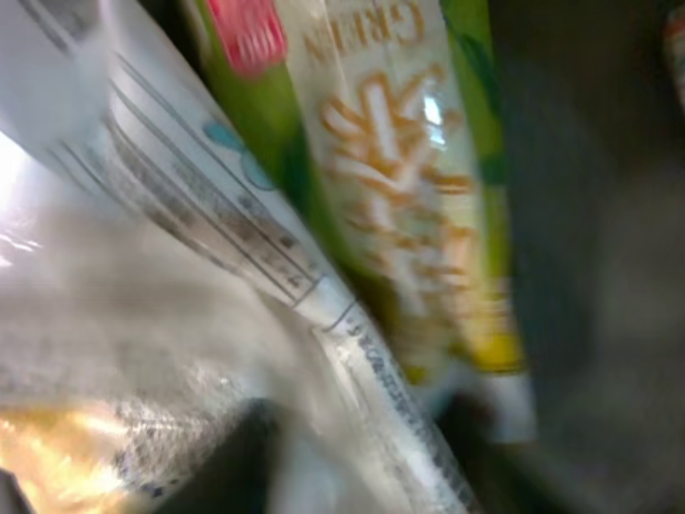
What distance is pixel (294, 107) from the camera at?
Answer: Pixel (294, 107) sits about 9.4 centimeters away.
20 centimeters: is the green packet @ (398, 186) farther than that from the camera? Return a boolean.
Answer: False
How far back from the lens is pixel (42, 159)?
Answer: I'd say 11.1 centimeters.
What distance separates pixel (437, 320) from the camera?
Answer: Depth: 9.9 centimeters.
